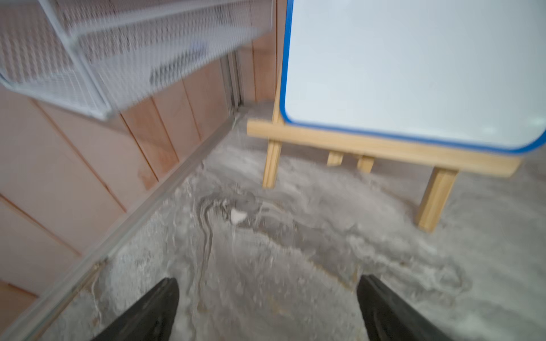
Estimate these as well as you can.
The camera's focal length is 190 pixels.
The surface at <91, 206> and the whiteboard at <413, 64>: which of them is farther from the lens? the surface at <91, 206>
As seen in the photo, which lies farther from the camera: the surface at <261, 245> or the surface at <217, 293>? the surface at <261, 245>
What's the depth of the surface at <129, 282> in this frame, in m? 0.181 meters
Looking at this photo, what's the depth of the surface at <285, 79>, in m? 0.189 meters
